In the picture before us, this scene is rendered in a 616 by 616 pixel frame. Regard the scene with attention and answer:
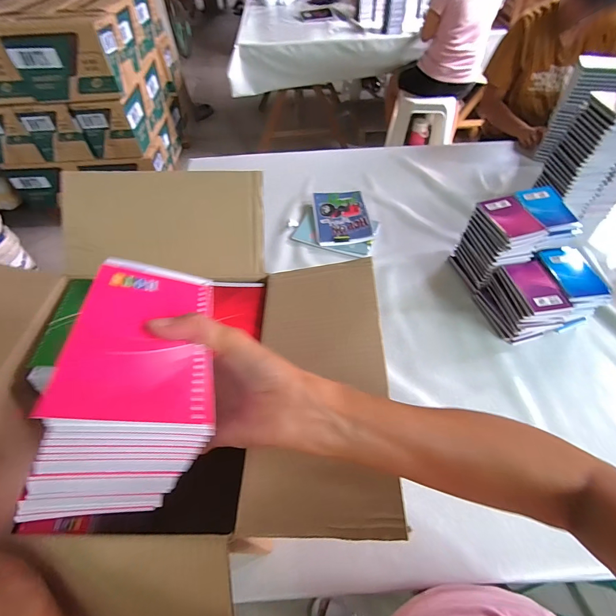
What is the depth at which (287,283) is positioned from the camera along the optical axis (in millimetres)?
439

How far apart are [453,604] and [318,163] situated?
1196mm

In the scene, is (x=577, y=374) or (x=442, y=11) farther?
(x=442, y=11)

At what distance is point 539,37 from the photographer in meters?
1.26

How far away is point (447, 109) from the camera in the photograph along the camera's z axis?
2242 millimetres

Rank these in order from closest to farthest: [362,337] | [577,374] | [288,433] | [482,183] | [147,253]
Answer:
[288,433] < [362,337] < [147,253] < [577,374] < [482,183]

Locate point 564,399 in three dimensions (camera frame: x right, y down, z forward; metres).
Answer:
(0.512, 0.183, 0.662)

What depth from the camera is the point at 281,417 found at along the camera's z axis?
0.730 feet

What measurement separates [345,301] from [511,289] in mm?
498

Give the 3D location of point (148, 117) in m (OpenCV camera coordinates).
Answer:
(-1.111, -1.327, 2.308)

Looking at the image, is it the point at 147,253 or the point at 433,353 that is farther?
the point at 433,353

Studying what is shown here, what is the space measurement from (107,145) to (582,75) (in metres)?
2.43

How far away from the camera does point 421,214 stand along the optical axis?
1.03 m

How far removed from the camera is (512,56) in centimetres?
132.5

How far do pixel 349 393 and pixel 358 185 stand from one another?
3.402ft

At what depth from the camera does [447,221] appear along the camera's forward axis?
979 mm

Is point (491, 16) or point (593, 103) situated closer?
point (593, 103)

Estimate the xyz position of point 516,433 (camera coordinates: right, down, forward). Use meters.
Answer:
(0.151, 0.091, 0.241)

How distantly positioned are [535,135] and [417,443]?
1507 millimetres

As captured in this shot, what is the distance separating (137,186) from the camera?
47.6 centimetres

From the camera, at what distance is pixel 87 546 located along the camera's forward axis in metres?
0.28

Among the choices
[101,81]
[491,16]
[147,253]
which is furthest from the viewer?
[491,16]

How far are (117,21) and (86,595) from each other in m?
2.67
